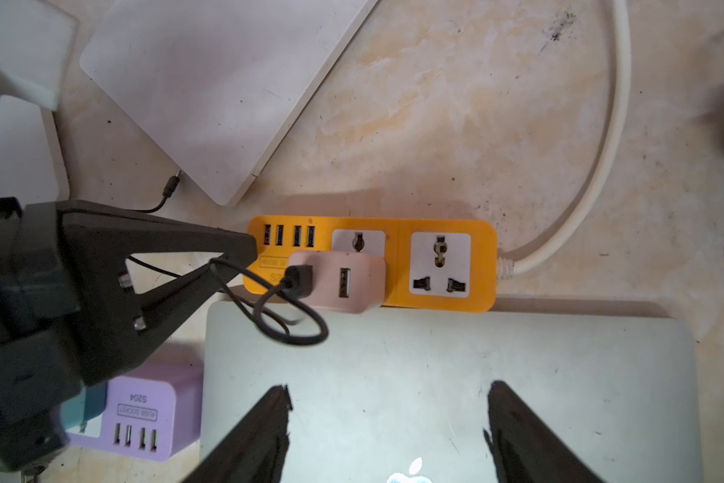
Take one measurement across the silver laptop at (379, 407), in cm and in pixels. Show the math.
Real span ≈ 30.1 cm
Endpoints: (203, 400), (699, 420)
Apparent span = √((699 − 203)² + (420 − 400)²) = 496 px
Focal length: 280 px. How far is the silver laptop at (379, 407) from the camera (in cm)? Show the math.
Depth = focal length × real span / apparent span = 280 × 30.1 / 496 = 17.0 cm
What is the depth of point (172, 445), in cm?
18.9
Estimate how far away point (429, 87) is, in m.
0.204
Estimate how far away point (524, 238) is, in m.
0.182
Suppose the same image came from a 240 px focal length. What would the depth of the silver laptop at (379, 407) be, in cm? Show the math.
Depth = focal length × real span / apparent span = 240 × 30.1 / 496 = 14.6 cm
